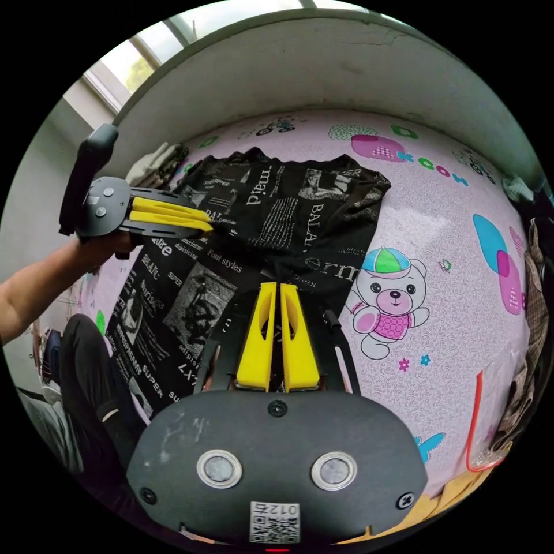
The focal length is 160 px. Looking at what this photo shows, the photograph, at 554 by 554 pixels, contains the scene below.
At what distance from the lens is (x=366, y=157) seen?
259 millimetres

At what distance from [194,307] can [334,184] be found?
0.321 meters

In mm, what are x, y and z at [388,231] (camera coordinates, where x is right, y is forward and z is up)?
(170, 206, 77)

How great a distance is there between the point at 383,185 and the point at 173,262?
0.423 metres

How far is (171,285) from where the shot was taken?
0.282m

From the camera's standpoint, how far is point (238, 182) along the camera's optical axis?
31.6cm

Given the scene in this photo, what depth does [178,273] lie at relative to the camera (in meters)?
0.285

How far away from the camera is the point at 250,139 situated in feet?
1.299

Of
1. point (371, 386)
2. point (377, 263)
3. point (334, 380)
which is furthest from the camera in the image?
point (377, 263)

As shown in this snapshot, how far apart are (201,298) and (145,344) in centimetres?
19.3

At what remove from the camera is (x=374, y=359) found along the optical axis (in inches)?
6.54

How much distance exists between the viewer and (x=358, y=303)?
0.630ft

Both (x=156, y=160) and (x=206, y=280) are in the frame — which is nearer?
(x=206, y=280)

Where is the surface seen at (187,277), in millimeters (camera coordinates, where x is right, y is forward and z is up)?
(-167, 275, 8)

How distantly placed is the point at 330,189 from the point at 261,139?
33.5 centimetres

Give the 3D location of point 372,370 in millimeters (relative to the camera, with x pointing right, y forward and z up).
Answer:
(119, 163, -109)

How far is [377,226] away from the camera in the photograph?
21.3cm

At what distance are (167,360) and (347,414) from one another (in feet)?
1.041

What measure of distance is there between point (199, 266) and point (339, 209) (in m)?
0.254

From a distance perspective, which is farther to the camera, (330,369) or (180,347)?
(180,347)

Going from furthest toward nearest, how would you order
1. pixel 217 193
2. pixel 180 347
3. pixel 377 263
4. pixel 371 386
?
pixel 217 193 → pixel 180 347 → pixel 377 263 → pixel 371 386

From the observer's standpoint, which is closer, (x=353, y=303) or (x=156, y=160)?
(x=353, y=303)

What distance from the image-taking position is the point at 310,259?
219mm
